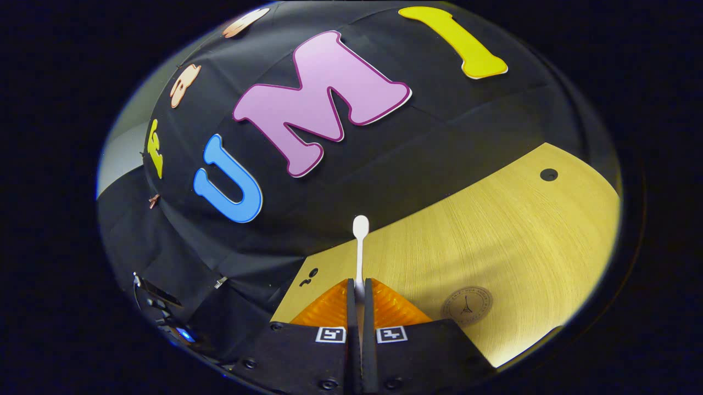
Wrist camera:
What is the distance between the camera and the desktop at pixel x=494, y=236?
I'd estimate 26.3 centimetres.
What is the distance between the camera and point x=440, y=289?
I'd estimate 26.3 centimetres.
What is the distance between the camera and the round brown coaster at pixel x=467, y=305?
I'd estimate 19.6 centimetres.
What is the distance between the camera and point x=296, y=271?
I'd estimate 77.0 centimetres.
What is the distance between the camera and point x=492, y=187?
I'd estimate 35.4 centimetres.
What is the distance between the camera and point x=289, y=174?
I'd estimate 43.8 centimetres.
